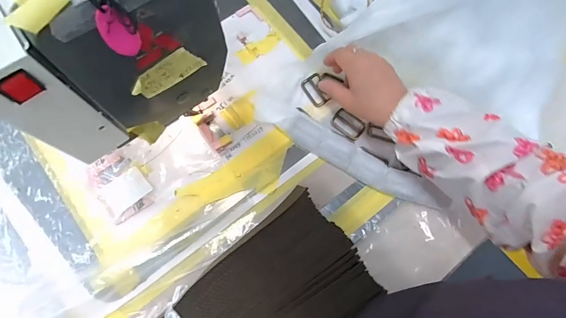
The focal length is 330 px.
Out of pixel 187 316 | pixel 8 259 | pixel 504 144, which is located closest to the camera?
pixel 504 144

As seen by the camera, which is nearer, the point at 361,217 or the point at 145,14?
the point at 145,14

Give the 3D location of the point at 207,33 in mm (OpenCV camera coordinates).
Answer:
(-56, -93, 249)

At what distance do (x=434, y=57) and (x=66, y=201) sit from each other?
48.8cm

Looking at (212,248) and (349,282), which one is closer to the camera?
(349,282)

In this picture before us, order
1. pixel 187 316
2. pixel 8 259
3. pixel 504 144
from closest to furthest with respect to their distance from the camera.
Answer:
1. pixel 504 144
2. pixel 187 316
3. pixel 8 259

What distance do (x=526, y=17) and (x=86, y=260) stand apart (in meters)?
0.592

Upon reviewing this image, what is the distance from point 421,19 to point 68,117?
39.5 centimetres

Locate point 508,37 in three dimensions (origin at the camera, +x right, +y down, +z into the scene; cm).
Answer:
(27.4, -14.8, 39.4)

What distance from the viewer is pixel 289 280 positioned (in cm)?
35.9

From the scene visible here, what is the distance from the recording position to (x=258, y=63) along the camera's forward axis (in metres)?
0.464

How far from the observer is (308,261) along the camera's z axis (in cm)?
36.1

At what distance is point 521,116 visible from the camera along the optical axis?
1.324 ft

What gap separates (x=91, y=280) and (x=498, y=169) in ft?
1.411

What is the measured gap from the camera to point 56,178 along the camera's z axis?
16.20 inches

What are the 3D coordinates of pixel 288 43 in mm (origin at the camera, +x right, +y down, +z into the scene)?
(9, -163, 469)

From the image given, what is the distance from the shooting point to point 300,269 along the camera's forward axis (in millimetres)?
361

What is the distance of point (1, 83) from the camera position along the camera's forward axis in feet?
0.629

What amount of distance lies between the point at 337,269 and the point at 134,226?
0.237 metres

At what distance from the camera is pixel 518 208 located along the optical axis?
0.292m

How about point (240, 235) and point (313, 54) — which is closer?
point (240, 235)

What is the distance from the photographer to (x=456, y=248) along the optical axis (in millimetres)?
392

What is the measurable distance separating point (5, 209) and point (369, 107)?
43.9cm
